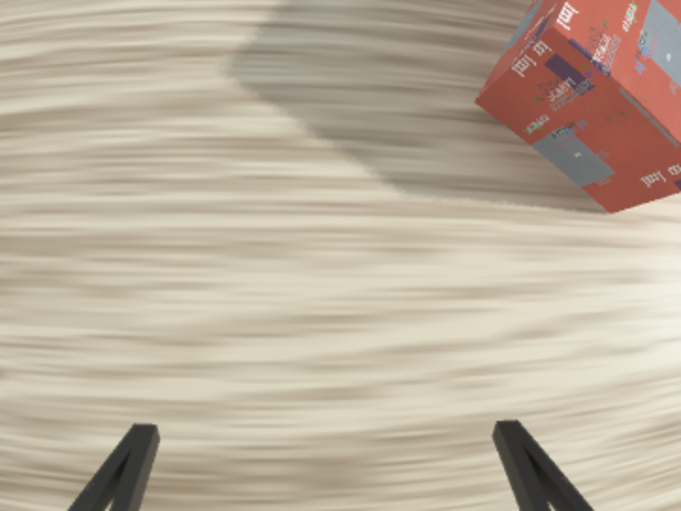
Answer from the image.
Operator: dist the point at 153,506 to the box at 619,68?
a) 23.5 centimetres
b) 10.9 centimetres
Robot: a
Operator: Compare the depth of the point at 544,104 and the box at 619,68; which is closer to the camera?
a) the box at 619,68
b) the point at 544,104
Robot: a
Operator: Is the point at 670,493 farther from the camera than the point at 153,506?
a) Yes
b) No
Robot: a
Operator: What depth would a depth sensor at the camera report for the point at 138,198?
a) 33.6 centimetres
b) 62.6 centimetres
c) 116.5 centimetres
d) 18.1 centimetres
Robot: d
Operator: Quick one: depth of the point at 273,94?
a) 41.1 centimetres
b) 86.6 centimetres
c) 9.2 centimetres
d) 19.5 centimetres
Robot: d
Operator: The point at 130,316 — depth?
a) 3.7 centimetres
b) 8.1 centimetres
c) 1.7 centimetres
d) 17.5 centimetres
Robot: d
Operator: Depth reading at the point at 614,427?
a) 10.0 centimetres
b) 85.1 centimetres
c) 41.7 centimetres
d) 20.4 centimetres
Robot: d
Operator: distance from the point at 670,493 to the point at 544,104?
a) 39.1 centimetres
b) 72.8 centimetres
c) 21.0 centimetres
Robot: c
